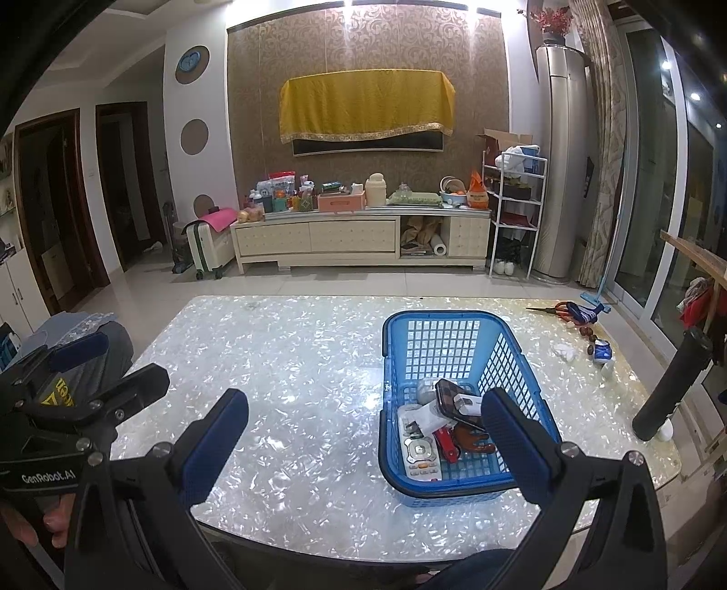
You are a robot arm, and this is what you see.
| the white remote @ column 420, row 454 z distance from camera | 31.6 centimeters |
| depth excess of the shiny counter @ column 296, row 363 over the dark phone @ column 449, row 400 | 19.9 centimeters |
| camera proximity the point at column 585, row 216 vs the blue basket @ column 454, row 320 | The blue basket @ column 454, row 320 |
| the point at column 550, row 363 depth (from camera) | 46.6 centimeters |
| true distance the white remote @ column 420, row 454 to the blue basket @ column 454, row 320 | 20.2 centimeters |
